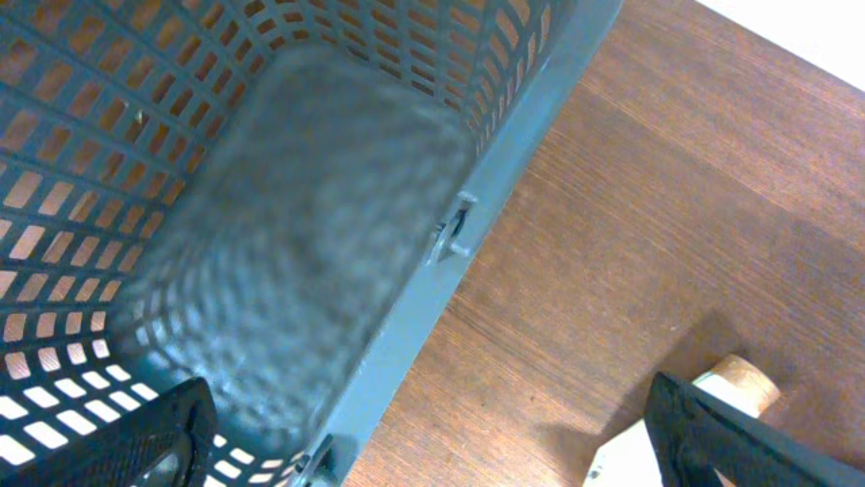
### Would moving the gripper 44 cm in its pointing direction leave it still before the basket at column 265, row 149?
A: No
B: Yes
A

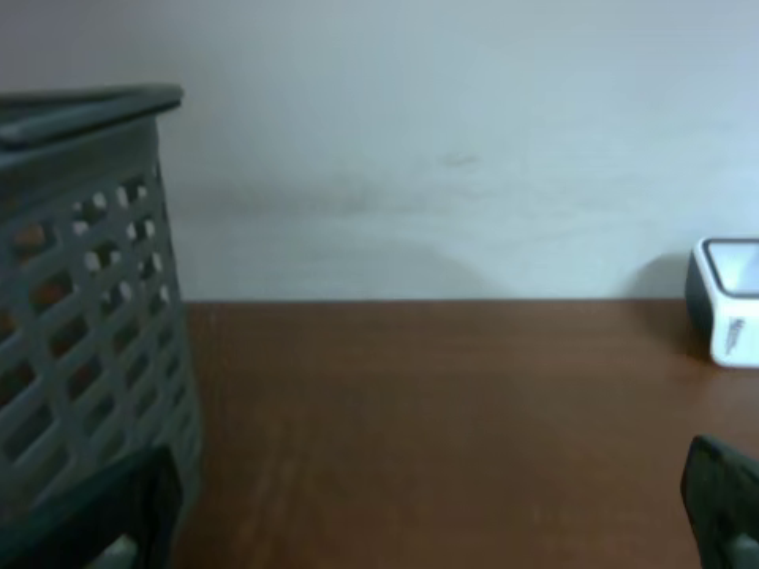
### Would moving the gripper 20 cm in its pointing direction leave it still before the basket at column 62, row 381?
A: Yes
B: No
B

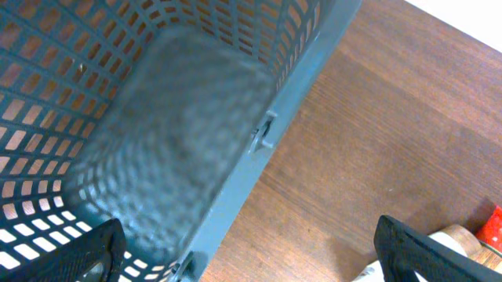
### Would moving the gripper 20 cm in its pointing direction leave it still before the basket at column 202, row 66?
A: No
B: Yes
B

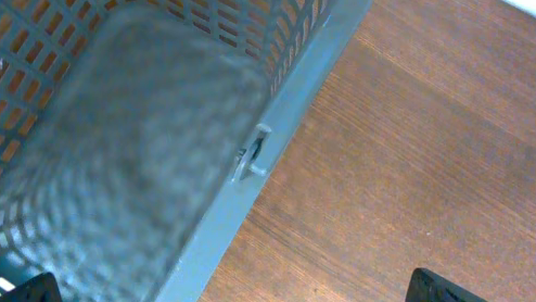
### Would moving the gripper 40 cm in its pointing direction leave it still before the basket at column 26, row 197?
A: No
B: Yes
A

